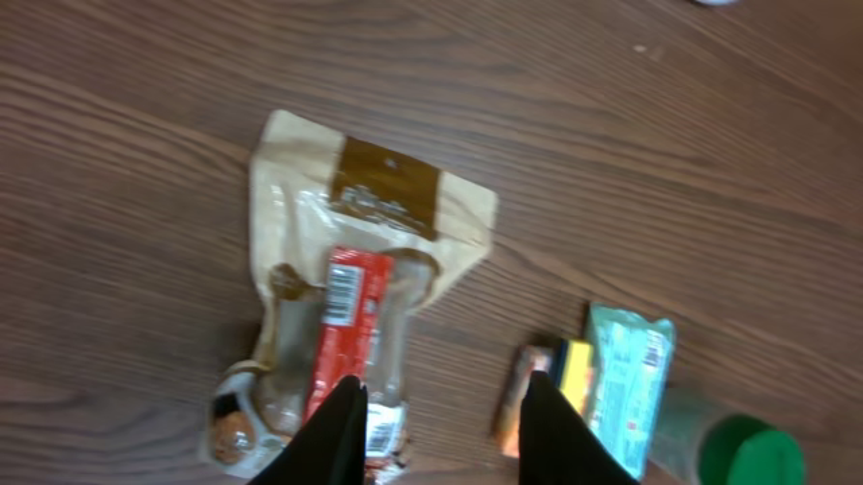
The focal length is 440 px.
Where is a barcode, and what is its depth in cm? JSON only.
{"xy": [345, 275], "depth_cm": 23.7}
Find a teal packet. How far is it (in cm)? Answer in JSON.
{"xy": [630, 341], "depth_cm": 32.8}
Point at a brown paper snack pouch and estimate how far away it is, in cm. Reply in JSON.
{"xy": [345, 194], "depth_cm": 25.0}
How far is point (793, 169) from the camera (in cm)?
39.3
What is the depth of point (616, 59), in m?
0.335
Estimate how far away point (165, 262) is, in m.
0.255
